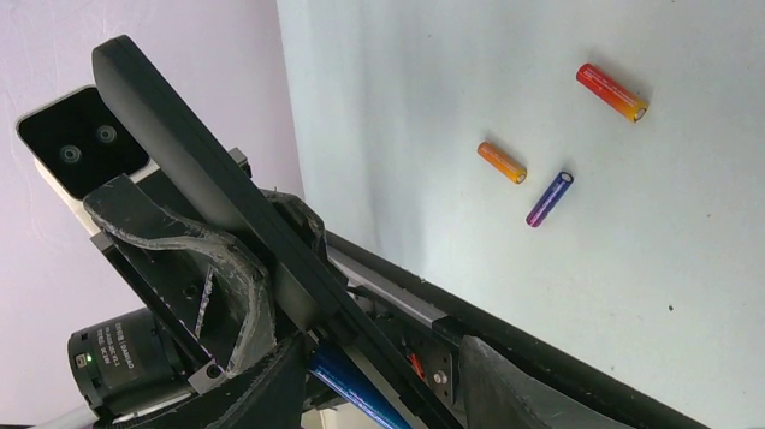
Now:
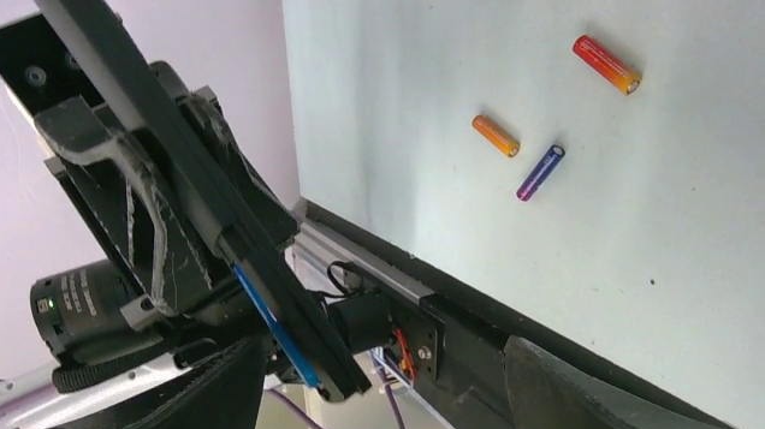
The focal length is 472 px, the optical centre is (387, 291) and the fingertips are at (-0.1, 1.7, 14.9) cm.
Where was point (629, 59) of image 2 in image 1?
[634, 87]
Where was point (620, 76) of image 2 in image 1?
[626, 104]
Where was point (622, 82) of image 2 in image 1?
[628, 110]
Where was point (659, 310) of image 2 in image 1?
[679, 336]
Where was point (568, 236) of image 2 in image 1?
[581, 262]
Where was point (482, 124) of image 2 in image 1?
[488, 151]
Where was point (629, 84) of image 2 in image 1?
[636, 112]
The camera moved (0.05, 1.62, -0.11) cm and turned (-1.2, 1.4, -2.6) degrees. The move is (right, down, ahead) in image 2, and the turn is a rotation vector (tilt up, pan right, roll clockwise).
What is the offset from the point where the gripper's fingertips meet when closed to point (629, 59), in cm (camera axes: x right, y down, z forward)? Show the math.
Match in image 1: (634, 87)
Lens distortion: small
Without the rotation = (634, 87) rotated by (1.2, -1.4, 2.6) degrees = (631, 89)
Shift in y = 89 - 59 = 30 px
Pixels from centre = 89 - 291 = -202 px
Depth = (focal length · move down - pixels from centre · move ahead) / shift = (472 · 1.62 - (-202) · (-0.11)) / 30 = (764.64 - 22.22) / 30 = 742.42 / 30 = 24.7 cm
Right of the camera ≈ 12.8 cm
Down from the camera ≈ -12.3 cm
From the fingertips = (right, down, depth) - fingertips = (12.8, -12.3, 24.7) - (-0.1, 1.7, 14.9) = (12.9, -14.0, 9.8) cm
Between the fingers? no
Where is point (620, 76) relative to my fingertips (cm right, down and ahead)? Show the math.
Match in image 1: (626, 104)
Lens distortion: small
Without the rotation = (626, 104) rotated by (1.2, -1.4, 2.6) degrees = (622, 106)
Shift in y = 106 - 76 = 30 px
Pixels from centre = 106 - 291 = -185 px
Depth = (focal length · move down - pixels from centre · move ahead) / shift = (472 · 1.62 - (-185) · (-0.11)) / 30 = (764.64 - 20.35) / 30 = 744.29 / 30 = 24.8 cm
Right of the camera ≈ 12.4 cm
Down from the camera ≈ -11.5 cm
From the fingertips = (right, down, depth) - fingertips = (12.4, -11.5, 24.8) - (-0.1, 1.7, 14.9) = (12.5, -13.2, 9.9) cm
Between the fingers? no
